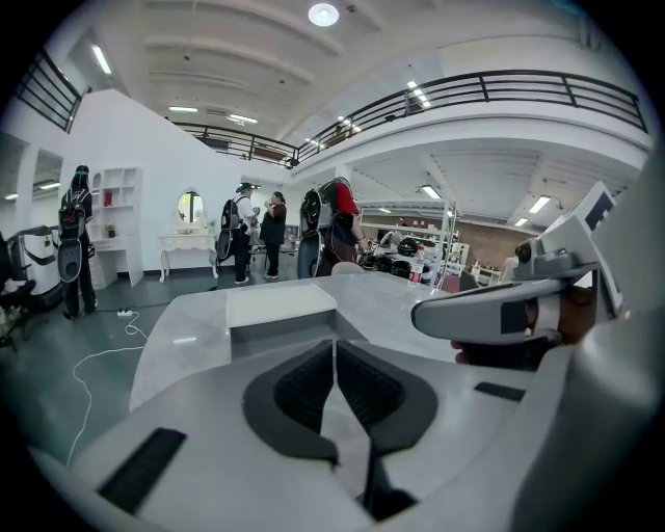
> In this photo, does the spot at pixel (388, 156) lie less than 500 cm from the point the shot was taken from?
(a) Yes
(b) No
a
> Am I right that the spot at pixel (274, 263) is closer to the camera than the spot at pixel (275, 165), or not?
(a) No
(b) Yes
b
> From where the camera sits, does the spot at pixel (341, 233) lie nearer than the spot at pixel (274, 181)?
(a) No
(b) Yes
b
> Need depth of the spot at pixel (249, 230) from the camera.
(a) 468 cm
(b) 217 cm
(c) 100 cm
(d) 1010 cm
b
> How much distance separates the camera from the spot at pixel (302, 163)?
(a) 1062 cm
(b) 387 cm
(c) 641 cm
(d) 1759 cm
b
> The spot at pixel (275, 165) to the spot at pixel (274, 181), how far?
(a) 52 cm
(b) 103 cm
a
